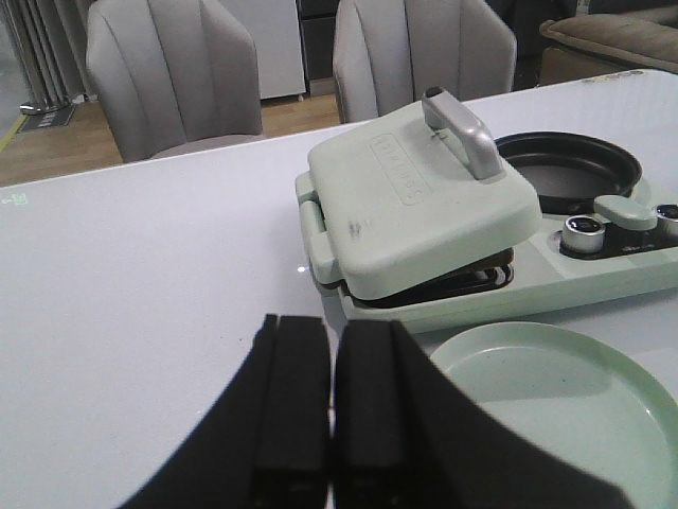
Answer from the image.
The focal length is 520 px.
### please estimate depth for the surface at (464, 389)
[inches] Return JSON.
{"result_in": 16.0}

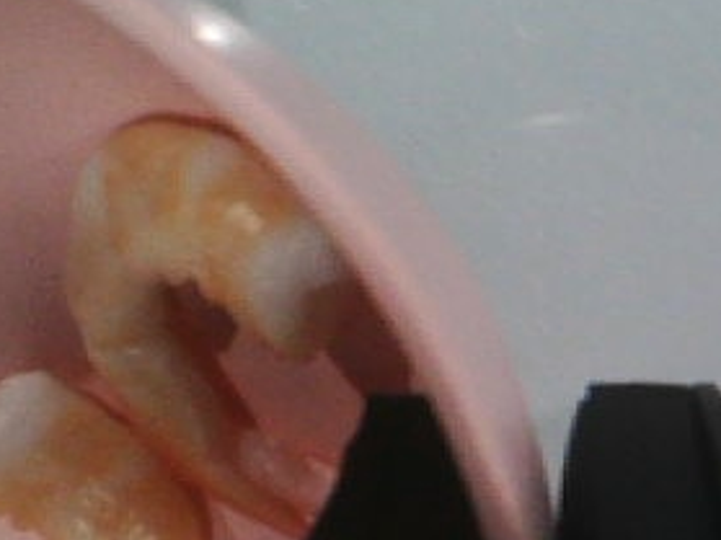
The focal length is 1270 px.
### please estimate depth for the surface at (55, 71)
[inches] Return JSON.
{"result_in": 5.2}

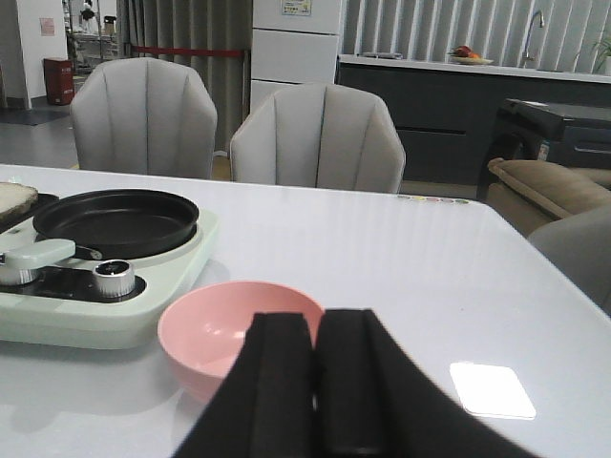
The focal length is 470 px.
### please estimate depth for the surface at (180, 162)
[inches] Return JSON.
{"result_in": 69.0}

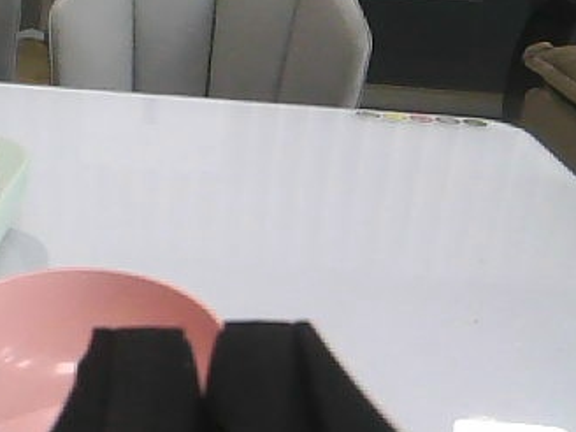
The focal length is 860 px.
### please estimate depth for the surface at (139, 18)
[inches] Return JSON.
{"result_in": 51.1}

